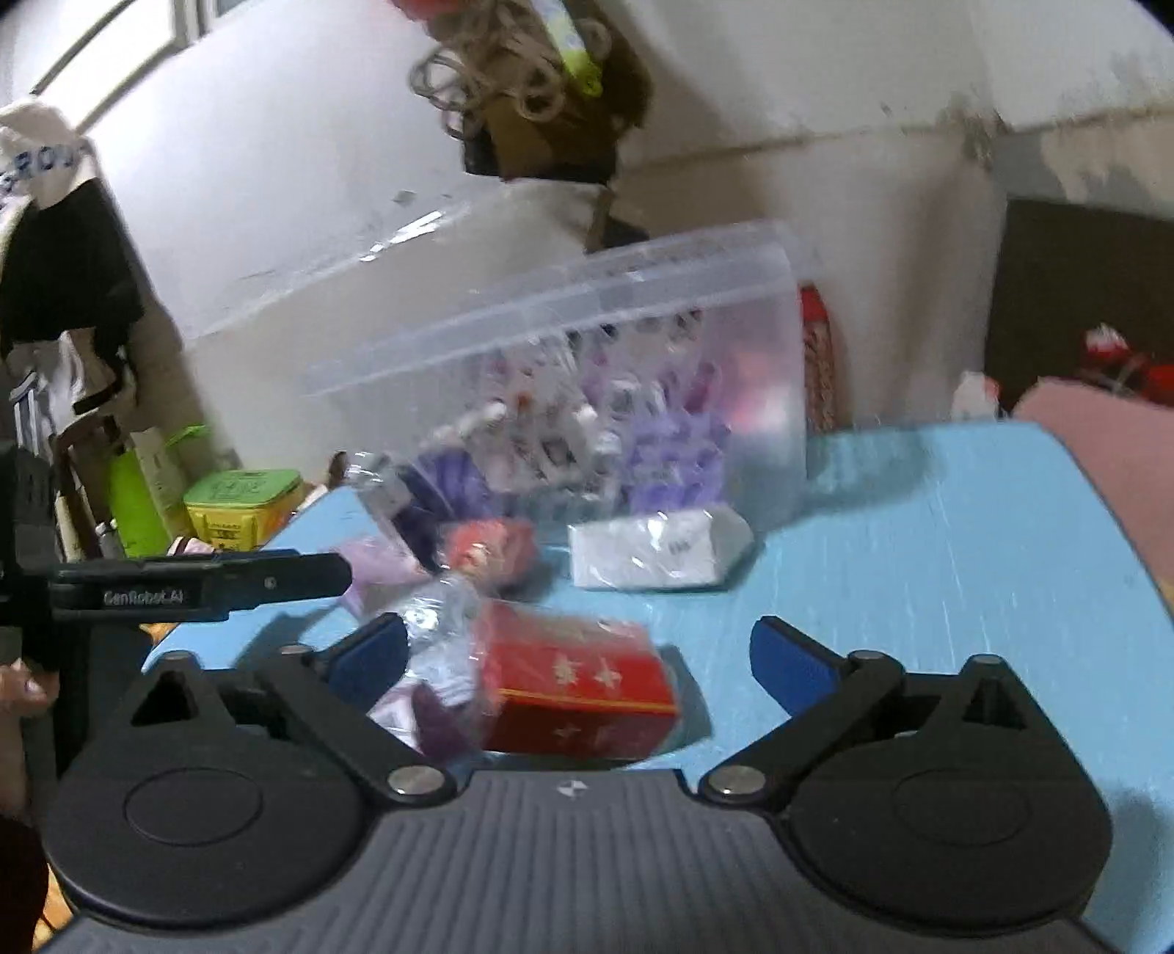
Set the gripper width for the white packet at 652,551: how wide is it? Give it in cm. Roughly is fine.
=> 3 centimetres
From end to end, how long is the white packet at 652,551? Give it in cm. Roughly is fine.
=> 8 centimetres
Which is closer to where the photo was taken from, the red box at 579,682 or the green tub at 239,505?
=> the red box
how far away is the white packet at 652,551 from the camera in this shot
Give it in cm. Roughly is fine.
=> 23 centimetres
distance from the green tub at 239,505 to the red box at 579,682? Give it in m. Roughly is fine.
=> 1.08 metres
